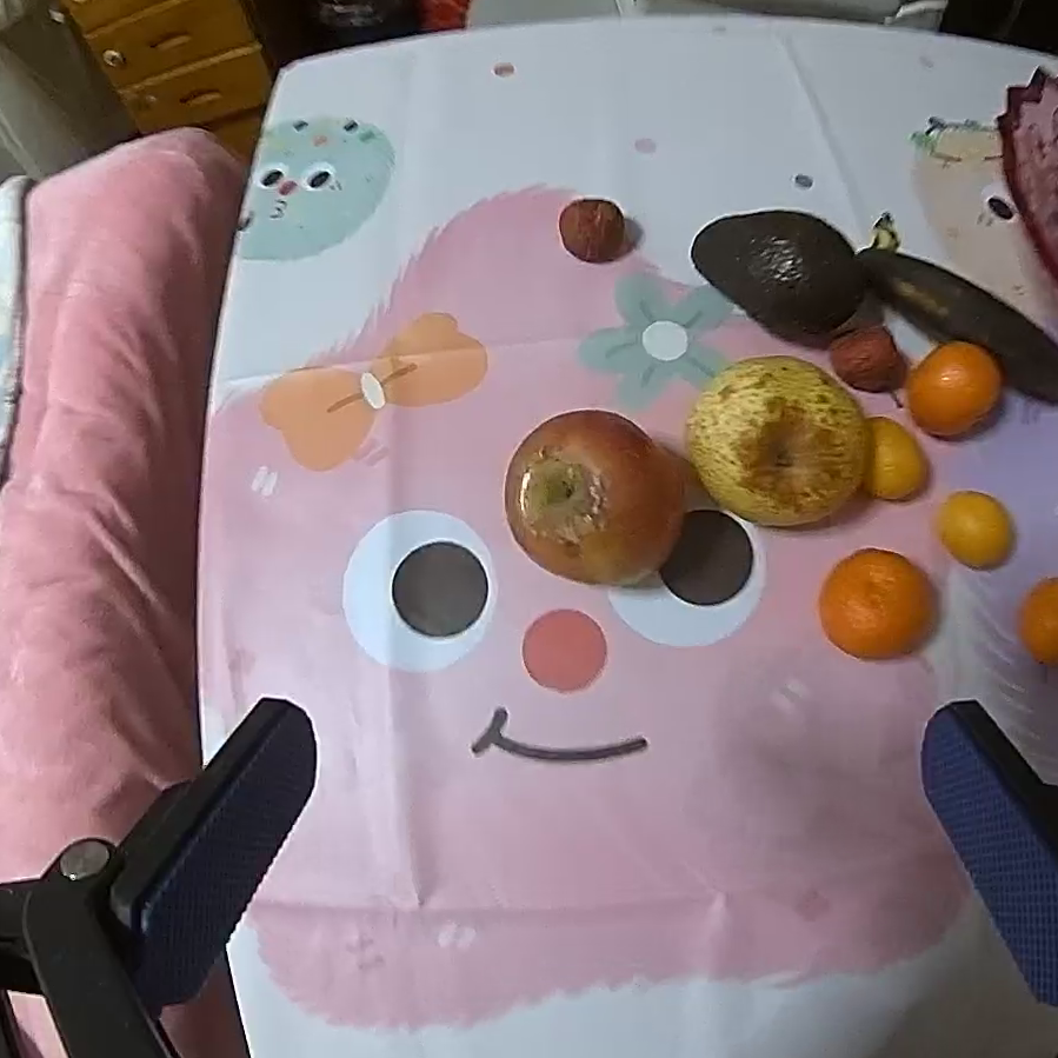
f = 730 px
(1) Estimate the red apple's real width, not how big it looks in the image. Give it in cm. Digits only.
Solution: 6.8
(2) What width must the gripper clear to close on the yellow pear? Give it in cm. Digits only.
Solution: 6.6
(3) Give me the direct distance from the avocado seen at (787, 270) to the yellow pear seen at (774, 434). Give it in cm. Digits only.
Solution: 8.4
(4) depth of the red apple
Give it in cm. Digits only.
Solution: 25.6
